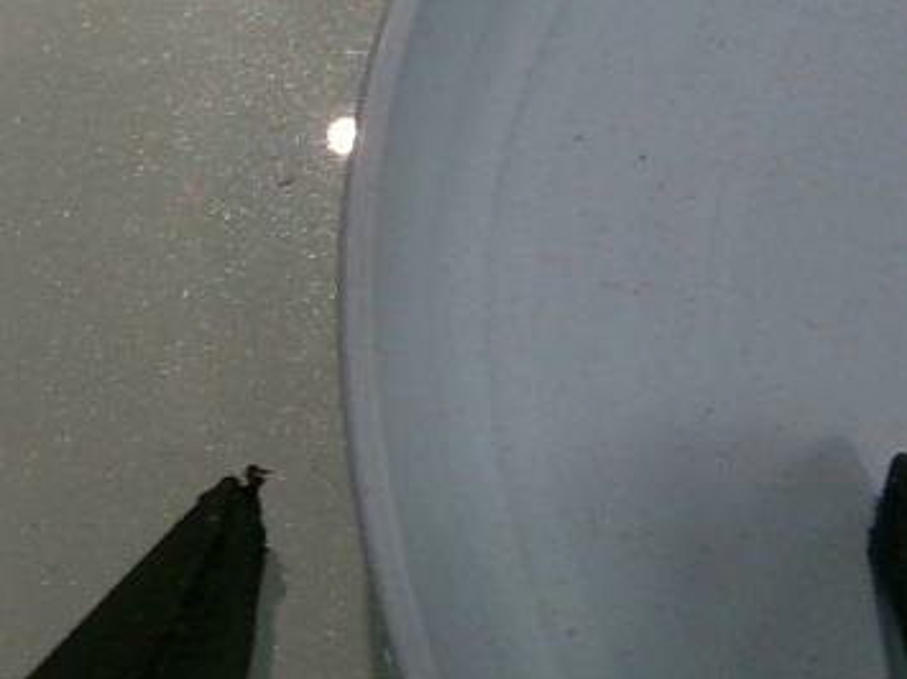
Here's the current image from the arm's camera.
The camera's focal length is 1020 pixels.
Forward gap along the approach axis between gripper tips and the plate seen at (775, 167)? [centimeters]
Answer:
About 3 centimeters.
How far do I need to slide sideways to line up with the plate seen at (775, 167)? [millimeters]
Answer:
Right 30 millimeters.
